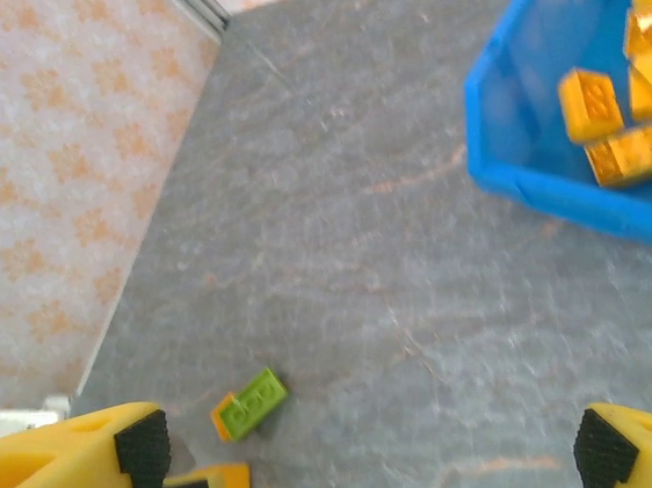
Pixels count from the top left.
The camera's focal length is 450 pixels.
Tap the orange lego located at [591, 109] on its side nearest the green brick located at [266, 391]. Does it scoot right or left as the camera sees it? Right
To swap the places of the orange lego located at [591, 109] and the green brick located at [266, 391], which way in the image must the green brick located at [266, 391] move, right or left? Right
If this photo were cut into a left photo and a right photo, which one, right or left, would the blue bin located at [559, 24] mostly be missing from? Left
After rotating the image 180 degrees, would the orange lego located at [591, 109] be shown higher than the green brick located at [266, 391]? No
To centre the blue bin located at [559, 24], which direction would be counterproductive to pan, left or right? Left
